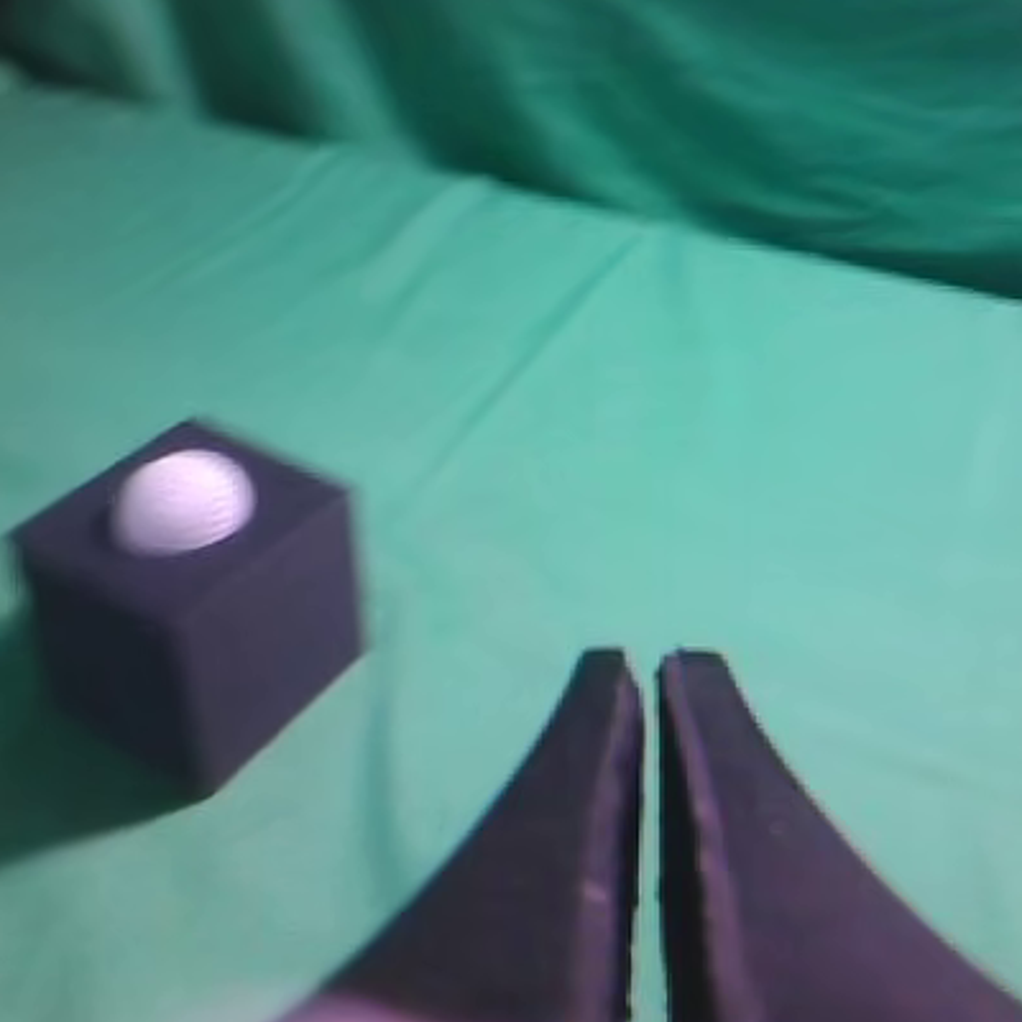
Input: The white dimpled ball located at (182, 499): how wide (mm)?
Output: 46 millimeters
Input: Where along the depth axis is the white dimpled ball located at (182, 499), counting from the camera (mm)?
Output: 415 millimeters
